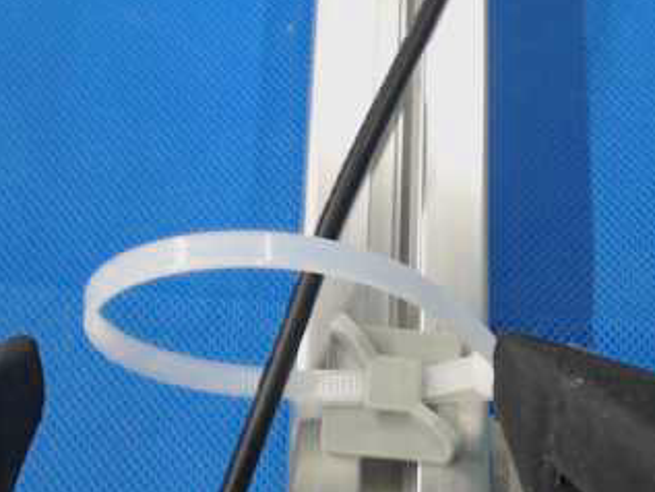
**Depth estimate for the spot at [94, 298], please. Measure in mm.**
Approx. 160 millimeters.

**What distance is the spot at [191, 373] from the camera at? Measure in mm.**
Approx. 184 millimeters.

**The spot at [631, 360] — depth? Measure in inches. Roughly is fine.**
Approx. 9 inches.

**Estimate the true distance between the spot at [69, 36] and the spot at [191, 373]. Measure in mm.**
Approx. 98 millimeters.

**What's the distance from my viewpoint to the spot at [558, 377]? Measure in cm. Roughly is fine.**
Approx. 13 centimeters.

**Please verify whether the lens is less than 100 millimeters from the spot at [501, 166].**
No.

